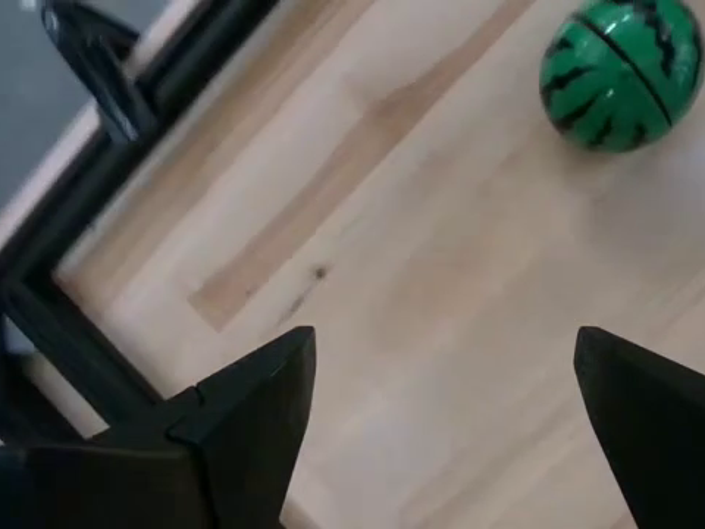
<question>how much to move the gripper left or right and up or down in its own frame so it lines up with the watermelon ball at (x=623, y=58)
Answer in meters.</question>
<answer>You'd move 0.064 m right and 0.068 m up.</answer>
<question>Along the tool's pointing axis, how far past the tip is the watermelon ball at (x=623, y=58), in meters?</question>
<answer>0.086 m forward.</answer>
